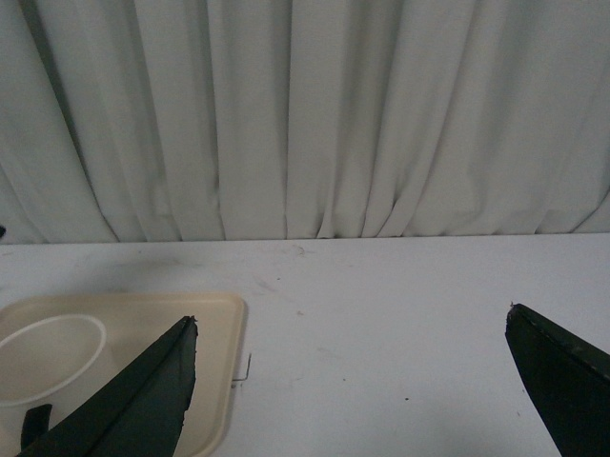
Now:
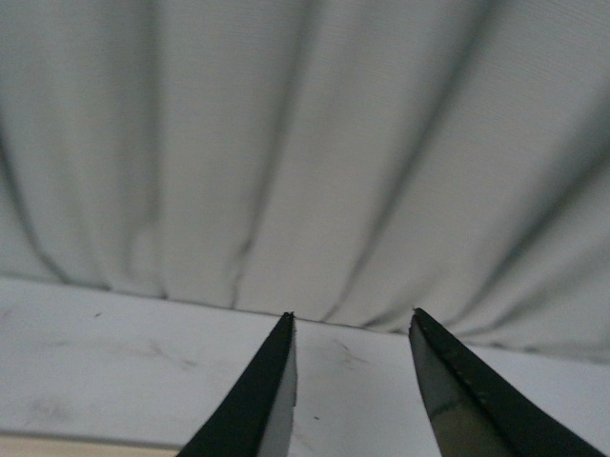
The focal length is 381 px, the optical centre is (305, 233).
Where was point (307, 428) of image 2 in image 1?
[276, 290]
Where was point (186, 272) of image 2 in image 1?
[187, 211]
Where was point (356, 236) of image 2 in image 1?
[270, 154]
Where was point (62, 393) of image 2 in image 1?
[126, 292]
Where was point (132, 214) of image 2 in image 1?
[149, 172]
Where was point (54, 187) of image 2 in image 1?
[107, 165]
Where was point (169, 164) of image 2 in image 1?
[161, 134]
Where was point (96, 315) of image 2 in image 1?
[141, 259]
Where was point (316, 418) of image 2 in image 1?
[283, 285]
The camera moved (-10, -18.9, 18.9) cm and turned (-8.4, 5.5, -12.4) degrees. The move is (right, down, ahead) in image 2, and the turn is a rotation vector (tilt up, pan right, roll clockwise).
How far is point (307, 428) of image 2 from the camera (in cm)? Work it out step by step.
Same point in image 1: (276, 290)
Lens distortion: small
With the camera's turn undone = (276, 290) rotated by (8.4, -5.5, 12.4) degrees = (234, 223)
Disparity in y = 223 - 428 = -205 px
Pixels from centre = 223 - 233 = -10 px
Depth = (focal length * move down - pixels from centre * move ahead) / disparity = (381 * (-18.9) - (-10) * 18.9) / (-205) = (-7200.9 - (-189)) / (-205) = -7011.9 / (-205) = 34.2 cm
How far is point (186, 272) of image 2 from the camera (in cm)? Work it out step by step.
Same point in image 1: (187, 211)
Lens distortion: small
With the camera's turn undone = (187, 211) rotated by (8.4, -5.5, 12.4) degrees = (157, 122)
Disparity in y = 122 - 272 = -150 px
Pixels from centre = 122 - 233 = -111 px
Depth = (focal length * move down - pixels from centre * move ahead) / disparity = (381 * (-18.9) - (-111) * 18.9) / (-150) = (-7200.9 - (-2097.9)) / (-150) = -5103 / (-150) = 34.0 cm
